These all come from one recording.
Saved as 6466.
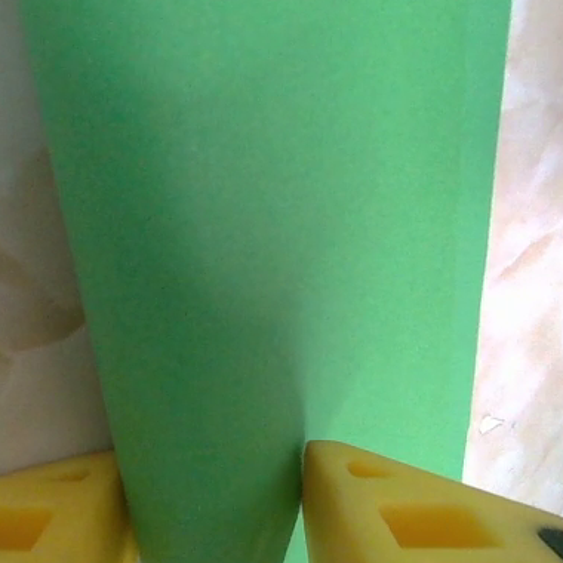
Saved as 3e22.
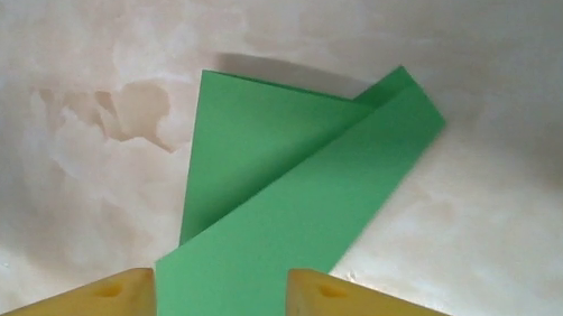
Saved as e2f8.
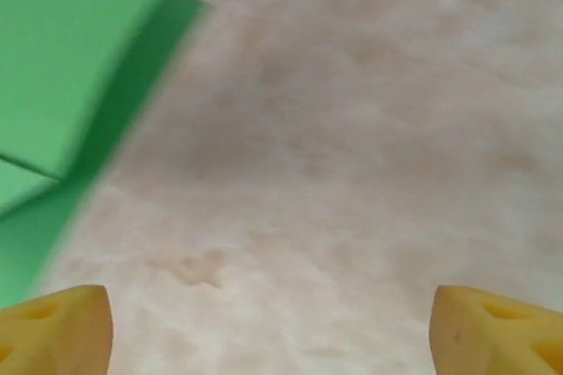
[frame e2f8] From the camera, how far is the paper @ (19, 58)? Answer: approximately 167 mm
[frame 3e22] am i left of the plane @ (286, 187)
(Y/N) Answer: Y
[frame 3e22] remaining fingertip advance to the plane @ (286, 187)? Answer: approximately 44 mm
